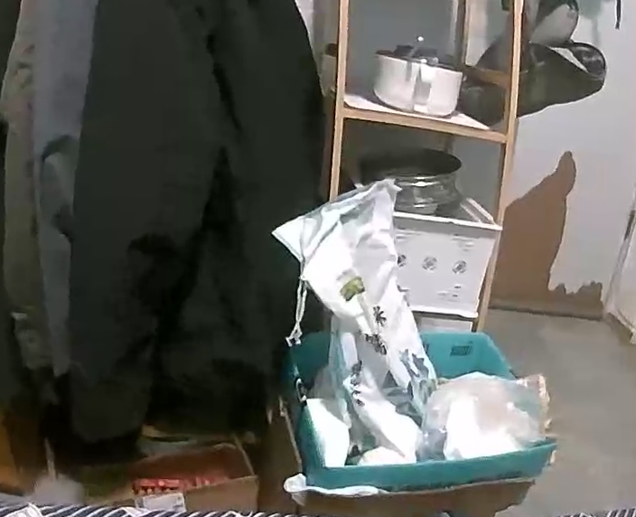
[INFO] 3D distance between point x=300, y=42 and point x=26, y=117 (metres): 0.49
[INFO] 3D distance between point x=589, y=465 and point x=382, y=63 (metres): 1.03
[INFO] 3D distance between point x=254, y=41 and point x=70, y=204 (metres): 0.30
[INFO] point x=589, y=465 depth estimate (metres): 1.20
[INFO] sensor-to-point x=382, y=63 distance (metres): 0.88
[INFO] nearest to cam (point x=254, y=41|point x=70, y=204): point x=70, y=204
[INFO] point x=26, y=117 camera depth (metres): 0.54
